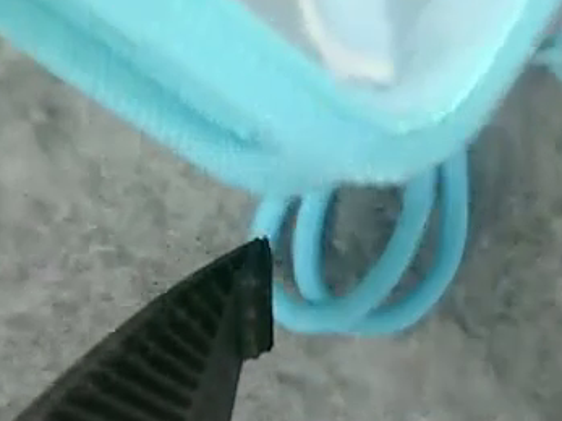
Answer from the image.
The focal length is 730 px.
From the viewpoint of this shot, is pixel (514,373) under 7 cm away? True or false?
false
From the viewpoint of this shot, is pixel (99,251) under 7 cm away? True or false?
false
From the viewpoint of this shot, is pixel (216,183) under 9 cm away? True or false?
false
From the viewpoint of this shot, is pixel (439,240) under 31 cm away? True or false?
true
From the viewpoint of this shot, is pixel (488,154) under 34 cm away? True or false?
true
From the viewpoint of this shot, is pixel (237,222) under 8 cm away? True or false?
false
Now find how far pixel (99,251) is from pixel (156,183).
~2.0 cm
